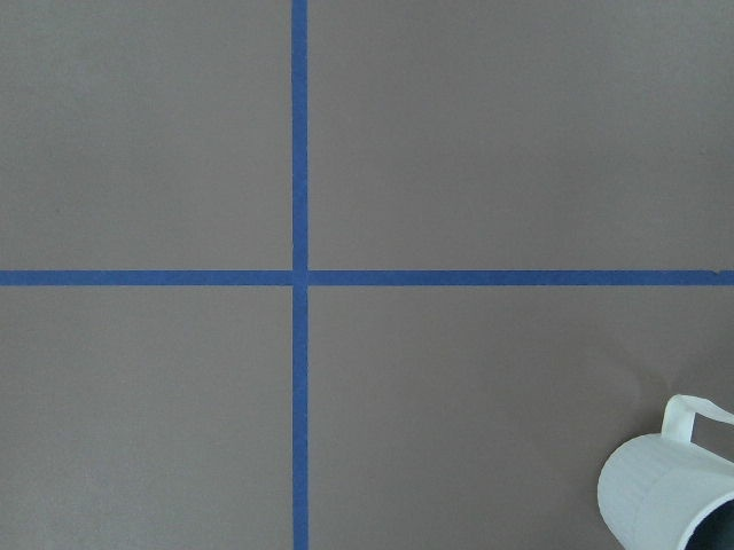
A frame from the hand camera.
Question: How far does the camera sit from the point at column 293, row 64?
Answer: Around 13.4 inches

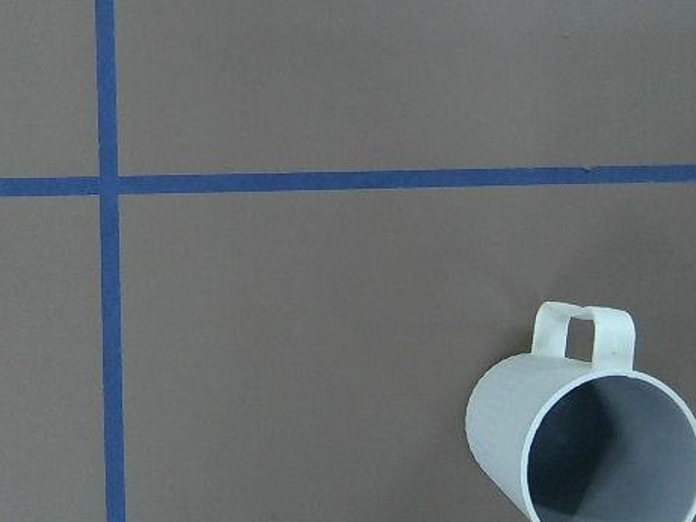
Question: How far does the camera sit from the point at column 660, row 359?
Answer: Around 16.1 inches

